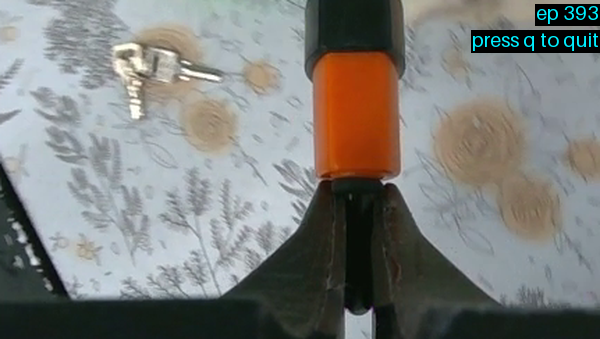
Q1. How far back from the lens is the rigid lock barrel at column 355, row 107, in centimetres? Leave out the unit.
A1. 12.5

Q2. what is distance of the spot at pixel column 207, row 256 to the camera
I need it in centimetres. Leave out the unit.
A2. 33.3

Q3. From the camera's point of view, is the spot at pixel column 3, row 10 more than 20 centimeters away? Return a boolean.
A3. true

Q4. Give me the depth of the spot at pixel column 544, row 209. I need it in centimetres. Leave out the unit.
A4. 29.5

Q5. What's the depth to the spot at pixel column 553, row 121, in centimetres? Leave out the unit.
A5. 29.1

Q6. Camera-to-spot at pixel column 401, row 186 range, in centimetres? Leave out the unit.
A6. 30.9

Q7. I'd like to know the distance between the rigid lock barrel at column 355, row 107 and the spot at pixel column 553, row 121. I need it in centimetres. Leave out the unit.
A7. 20.3

